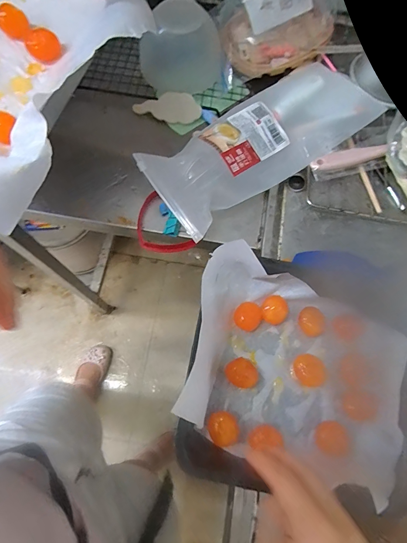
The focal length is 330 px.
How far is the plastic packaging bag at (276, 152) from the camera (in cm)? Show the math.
Edges: (162, 201), (345, 76)
True span ≈ 30.0 cm
Span in pixels = √((345 - 162)² + (201 - 76)²) = 222 px
Depth = focal length · true span / span in pixels = 330 · 30.0 / 222 = 44.6 cm
